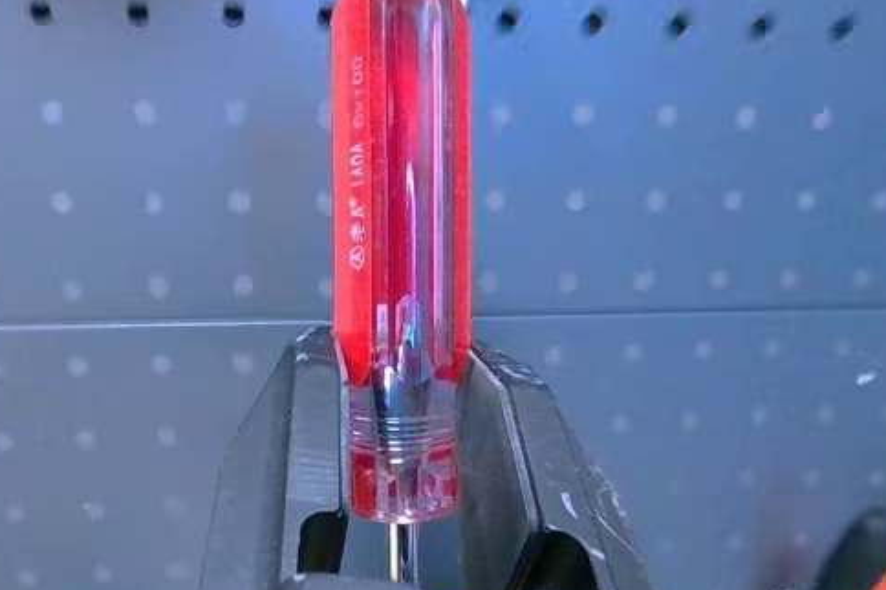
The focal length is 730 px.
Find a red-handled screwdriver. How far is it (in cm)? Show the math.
Position in the image: (399, 248)
Endpoints: (333, 250), (470, 249)
Span in pixels = √((470 - 333)² + (250 - 249)²) = 137 px
Real span ≈ 2.4 cm
Depth = focal length · real span / span in pixels = 730 · 2.4 / 137 = 12.8 cm
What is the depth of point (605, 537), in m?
0.081
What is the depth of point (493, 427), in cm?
10.4
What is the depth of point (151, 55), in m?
0.196
